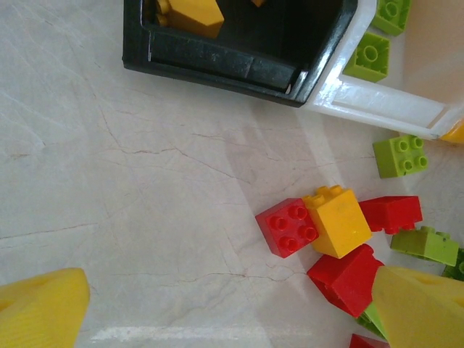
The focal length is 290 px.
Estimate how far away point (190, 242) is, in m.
0.197
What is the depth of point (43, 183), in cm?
17.6
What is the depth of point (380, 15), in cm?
24.5
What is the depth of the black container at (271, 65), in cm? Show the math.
Physical size ≈ 12.2 cm
Opposite edges: (123, 53), (332, 53)
Apparent size = 332 − 123 = 209 px
Distance = focal length × physical size / apparent size = 290 × 12.2 / 209 = 16.9 cm
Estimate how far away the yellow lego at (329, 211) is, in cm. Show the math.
Physical size ≈ 5.0 cm
Opposite edges: (319, 188), (348, 252)
Apparent size = √((348 − 319)² + (252 − 188)²) = 70 px
Distance = focal length × physical size / apparent size = 290 × 5.0 / 70 = 20.7 cm
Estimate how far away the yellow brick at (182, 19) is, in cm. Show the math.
Physical size ≈ 4.2 cm
Opposite edges: (158, 19), (223, 19)
Apparent size = 223 − 158 = 65 px
Distance = focal length × physical size / apparent size = 290 × 4.2 / 65 = 18.7 cm
